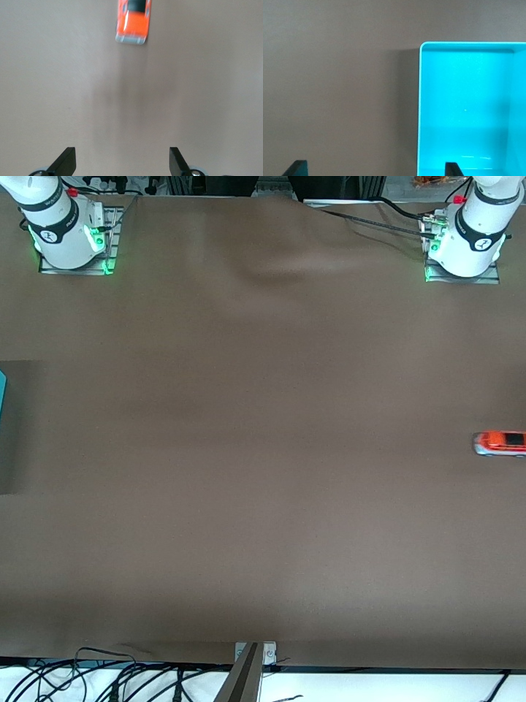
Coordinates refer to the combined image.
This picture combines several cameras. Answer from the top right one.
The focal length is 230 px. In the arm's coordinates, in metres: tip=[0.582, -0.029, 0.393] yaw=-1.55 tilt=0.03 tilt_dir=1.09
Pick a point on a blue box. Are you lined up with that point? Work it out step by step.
Blue box: at (464, 110)
Spot straight below the gripper: (391, 89)
Gap right in the picture ~ 0.174 m
Gap up in the picture ~ -0.052 m
Picture right, in the arm's axes = (cos(yaw), sin(yaw)) = (cos(-1.55), sin(-1.55)) = (0.021, -1.000)
Picture up, in the arm's axes = (-sin(yaw), cos(yaw)) = (1.000, 0.021)
Move = gap right * picture right + gap up * picture up = 0.174 * (0.021, -1.000) + (-0.052) * (1.000, 0.021) = (-0.048, -0.175) m
Target = tip + move = (0.582, -0.029) + (-0.048, -0.175) = (0.534, -0.204) m
Distance to move = sqrt((-0.048)**2 + (-0.175)**2) = 0.181 m
Lined up (within 0.02 m)? 0.181 >= 0.02, so no
